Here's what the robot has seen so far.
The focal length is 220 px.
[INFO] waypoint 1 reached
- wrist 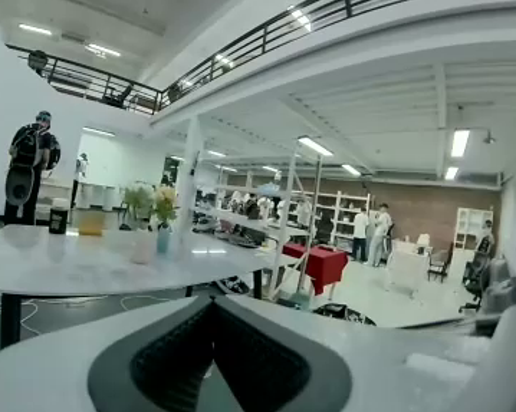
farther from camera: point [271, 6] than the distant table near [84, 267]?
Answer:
yes
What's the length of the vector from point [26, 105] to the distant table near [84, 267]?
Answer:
3.89m
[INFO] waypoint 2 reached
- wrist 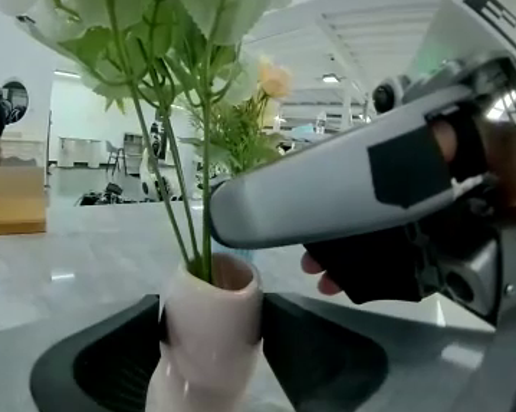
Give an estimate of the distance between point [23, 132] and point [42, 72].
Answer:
0.90m
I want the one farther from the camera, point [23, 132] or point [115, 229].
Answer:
point [23, 132]
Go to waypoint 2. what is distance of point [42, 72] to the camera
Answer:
1.71m
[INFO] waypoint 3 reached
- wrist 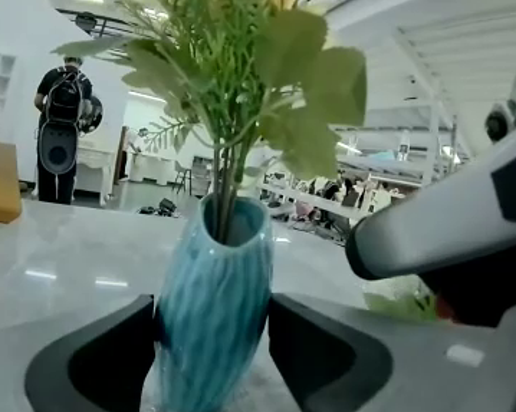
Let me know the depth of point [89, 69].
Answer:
2.18m
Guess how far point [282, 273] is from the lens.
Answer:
0.33m
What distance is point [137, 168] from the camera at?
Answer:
4.78m
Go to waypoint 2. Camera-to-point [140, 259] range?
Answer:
0.29m
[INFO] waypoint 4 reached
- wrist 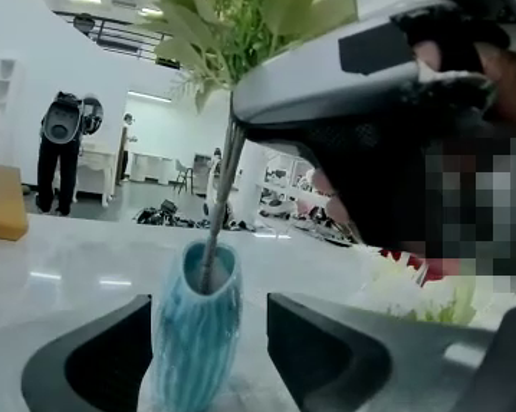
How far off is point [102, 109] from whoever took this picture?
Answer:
2.47m
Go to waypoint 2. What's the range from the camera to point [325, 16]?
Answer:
2.01m
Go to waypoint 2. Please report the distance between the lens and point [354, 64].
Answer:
2.92m
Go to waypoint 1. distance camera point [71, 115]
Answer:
2.73m
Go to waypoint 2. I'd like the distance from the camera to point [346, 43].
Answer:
2.51m
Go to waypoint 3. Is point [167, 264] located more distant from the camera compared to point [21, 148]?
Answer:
no
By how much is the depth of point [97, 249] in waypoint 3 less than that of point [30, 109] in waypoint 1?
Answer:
1.88m
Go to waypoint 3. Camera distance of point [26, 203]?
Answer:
0.26m
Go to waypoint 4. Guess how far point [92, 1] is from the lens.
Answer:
3.88m
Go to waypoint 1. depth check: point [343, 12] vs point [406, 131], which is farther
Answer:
point [406, 131]
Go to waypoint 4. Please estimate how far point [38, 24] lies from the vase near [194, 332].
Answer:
4.22m
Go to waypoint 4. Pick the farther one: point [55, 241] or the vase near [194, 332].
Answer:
point [55, 241]
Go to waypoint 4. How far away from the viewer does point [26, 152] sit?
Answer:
1.92m
